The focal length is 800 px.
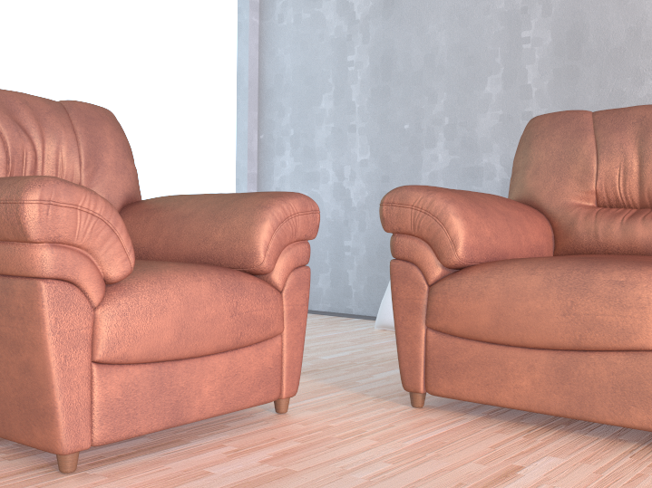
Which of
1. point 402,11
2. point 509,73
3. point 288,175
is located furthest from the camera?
point 288,175

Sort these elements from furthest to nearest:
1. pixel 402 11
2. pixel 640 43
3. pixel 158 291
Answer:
pixel 402 11 > pixel 640 43 > pixel 158 291

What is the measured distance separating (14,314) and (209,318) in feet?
1.50

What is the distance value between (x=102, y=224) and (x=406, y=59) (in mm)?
2978

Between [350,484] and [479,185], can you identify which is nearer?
[350,484]

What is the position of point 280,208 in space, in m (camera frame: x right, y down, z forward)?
(-0.12, -0.09, 2.16)

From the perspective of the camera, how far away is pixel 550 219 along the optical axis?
2.76 meters

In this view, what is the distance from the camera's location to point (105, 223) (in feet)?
5.57

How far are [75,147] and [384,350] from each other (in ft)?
5.25

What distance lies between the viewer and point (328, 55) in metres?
4.69

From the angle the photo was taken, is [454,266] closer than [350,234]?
Yes

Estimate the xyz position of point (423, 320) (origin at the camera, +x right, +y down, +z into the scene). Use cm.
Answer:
(28, 22, 230)

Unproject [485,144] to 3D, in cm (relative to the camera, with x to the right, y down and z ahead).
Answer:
(81, -50, 408)

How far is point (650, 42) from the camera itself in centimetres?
359

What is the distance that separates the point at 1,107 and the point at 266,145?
2761 millimetres

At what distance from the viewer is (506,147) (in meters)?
4.01

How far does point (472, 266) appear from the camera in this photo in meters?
2.25

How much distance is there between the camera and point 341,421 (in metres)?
2.17

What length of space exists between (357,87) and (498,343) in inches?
106

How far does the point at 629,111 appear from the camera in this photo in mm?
2757

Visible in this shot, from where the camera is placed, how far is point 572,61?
12.5ft

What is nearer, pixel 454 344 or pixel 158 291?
pixel 158 291

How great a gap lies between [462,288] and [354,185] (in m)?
2.43
